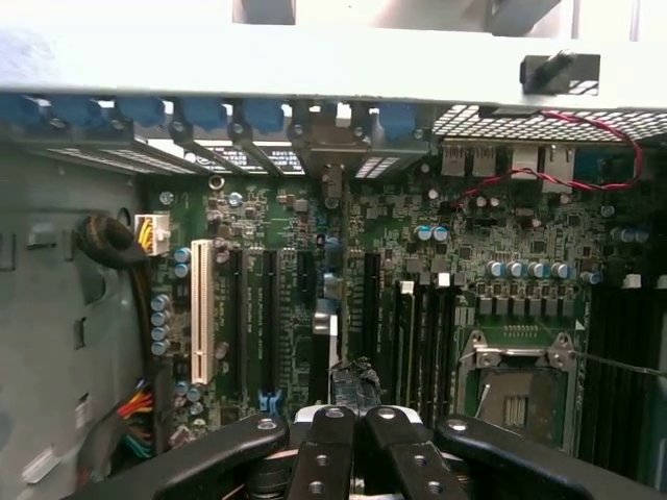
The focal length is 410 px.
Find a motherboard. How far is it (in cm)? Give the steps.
Location: (420, 283)
Edges: (154, 293), (590, 300)
Span in the image = √((590 - 154)² + (300 - 293)²) = 436 px
Real span ≈ 27.3 cm
Distance = focal length · real span / span in the image = 410 · 27.3 / 436 = 25.7 cm
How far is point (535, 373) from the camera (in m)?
0.258
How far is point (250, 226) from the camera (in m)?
0.251
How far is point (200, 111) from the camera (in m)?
0.126
